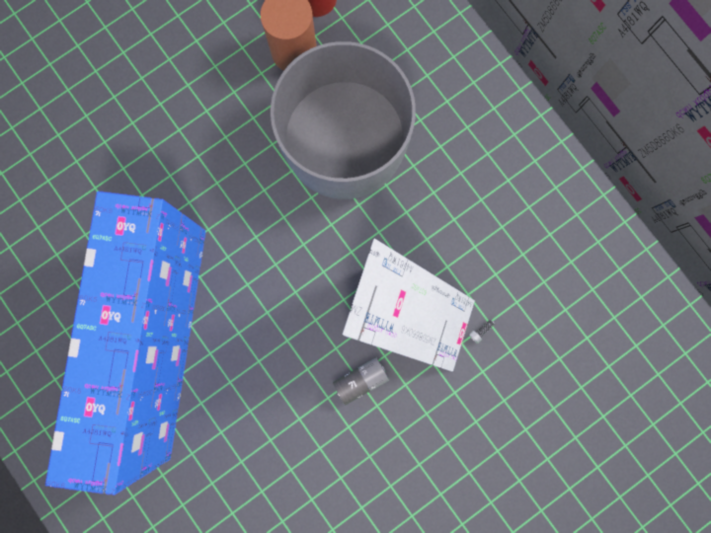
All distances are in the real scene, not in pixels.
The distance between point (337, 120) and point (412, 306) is 23 centimetres.
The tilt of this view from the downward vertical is 7°.
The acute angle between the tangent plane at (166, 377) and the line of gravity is 0°.
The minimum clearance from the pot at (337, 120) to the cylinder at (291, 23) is 2 centimetres.
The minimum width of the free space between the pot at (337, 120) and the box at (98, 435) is 11 centimetres.
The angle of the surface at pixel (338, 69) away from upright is 3°.
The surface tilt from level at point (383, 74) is 89°.
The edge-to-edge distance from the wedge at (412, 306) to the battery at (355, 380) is 1 centimetre.
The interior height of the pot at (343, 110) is 8 centimetres.
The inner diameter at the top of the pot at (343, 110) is 13 centimetres.
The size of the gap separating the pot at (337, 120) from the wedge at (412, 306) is 7 centimetres.
